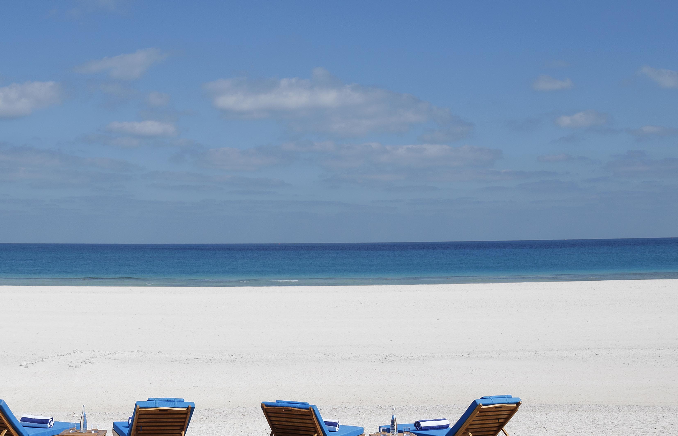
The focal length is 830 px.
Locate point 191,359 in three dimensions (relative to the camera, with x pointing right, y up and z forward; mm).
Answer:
(-2747, -2610, 15069)

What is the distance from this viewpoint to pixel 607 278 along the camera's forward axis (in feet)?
150

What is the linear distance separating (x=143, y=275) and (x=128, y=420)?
46.3 meters

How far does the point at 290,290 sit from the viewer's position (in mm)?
33424

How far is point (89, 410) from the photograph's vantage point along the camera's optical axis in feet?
35.7

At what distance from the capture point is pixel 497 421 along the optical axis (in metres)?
8.23

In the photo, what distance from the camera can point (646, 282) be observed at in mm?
38110

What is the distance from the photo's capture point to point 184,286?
4024 centimetres

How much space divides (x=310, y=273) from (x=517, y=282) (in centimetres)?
2051

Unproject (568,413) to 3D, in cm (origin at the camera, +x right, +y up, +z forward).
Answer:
(289, -251, 1094)

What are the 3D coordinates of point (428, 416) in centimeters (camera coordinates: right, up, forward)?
(111, -253, 1071)

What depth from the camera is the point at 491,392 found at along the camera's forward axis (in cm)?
1245

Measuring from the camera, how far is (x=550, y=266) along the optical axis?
6334 cm

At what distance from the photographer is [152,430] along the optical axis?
7.93 meters
